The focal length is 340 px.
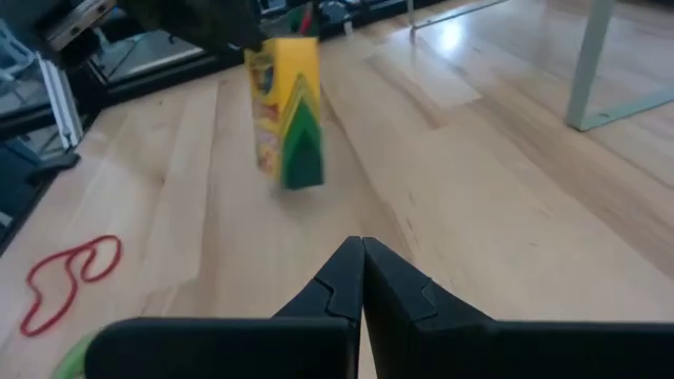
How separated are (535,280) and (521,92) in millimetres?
204

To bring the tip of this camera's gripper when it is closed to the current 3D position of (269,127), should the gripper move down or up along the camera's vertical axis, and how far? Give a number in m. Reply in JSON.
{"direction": "up", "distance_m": 0.063}

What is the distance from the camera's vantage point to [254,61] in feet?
0.760

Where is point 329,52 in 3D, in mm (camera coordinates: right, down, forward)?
(-7, -207, 501)

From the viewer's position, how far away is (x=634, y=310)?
0.522 ft

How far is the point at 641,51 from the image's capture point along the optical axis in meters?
0.319

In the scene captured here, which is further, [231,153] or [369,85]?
[369,85]

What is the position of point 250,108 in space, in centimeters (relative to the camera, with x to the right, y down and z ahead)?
(-10.3, -10.3, 41.9)

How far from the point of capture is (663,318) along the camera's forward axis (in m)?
0.154

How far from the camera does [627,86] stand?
0.285 meters

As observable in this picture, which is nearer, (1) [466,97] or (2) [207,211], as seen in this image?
(2) [207,211]

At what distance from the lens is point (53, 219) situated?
332mm

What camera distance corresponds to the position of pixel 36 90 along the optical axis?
56.8 centimetres

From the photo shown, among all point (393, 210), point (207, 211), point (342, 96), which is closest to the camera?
point (393, 210)

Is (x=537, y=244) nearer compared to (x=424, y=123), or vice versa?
(x=537, y=244)

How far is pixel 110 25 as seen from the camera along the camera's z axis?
0.860 metres

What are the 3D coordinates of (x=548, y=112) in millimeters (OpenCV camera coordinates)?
(180, -68, 284)

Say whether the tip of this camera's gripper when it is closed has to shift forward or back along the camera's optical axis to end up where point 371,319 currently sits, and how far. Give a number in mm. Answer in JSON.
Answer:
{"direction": "back", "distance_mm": 21}

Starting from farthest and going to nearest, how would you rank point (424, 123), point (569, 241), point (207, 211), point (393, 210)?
point (424, 123), point (207, 211), point (393, 210), point (569, 241)

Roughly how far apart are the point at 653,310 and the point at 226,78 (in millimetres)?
526

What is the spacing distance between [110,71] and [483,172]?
0.625 meters

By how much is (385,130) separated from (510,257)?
0.540ft

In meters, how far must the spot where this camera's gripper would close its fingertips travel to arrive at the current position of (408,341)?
0.049

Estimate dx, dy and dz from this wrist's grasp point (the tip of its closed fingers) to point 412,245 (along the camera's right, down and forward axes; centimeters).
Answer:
(3.9, 1.5, 10.6)

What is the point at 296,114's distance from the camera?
0.219 meters

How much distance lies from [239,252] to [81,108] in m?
0.468

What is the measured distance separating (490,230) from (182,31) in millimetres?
241
